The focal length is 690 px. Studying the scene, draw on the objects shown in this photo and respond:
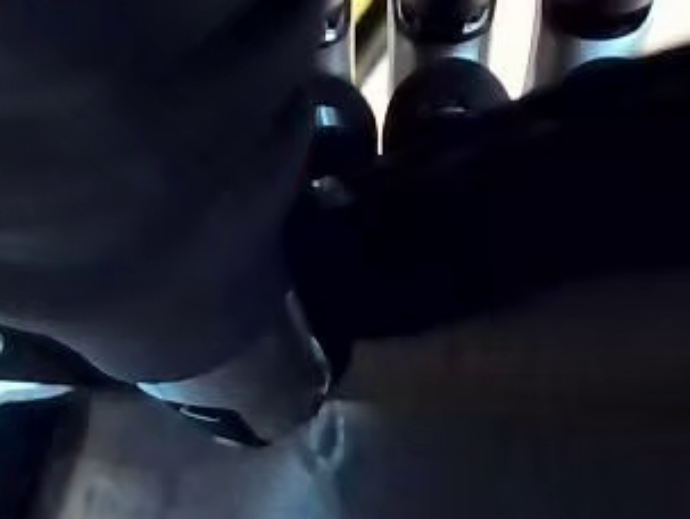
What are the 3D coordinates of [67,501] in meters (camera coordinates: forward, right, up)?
(0.181, -0.076, -0.066)

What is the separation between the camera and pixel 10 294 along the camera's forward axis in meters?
0.06

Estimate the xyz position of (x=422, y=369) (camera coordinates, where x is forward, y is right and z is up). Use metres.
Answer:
(0.116, 0.013, -0.019)

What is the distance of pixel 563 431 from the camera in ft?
0.33

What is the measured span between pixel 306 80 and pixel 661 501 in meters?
0.07

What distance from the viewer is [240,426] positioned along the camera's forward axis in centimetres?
10.1

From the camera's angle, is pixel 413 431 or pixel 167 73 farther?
pixel 413 431

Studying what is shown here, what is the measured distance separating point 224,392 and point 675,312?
63 mm

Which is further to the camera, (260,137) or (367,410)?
(367,410)

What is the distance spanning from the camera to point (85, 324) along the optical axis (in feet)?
0.21

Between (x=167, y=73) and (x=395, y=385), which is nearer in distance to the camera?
(x=167, y=73)

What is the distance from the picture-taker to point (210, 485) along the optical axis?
0.468 feet

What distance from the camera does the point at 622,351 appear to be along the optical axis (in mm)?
99

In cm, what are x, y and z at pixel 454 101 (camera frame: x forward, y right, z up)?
(10.9, 1.7, 2.4)

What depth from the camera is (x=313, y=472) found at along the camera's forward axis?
12.6 centimetres

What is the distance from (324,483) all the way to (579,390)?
1.96 inches

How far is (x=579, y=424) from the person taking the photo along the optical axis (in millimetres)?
100

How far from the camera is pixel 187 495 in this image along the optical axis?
14.6 cm

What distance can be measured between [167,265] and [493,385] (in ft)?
0.22

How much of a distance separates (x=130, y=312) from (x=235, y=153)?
1.9cm
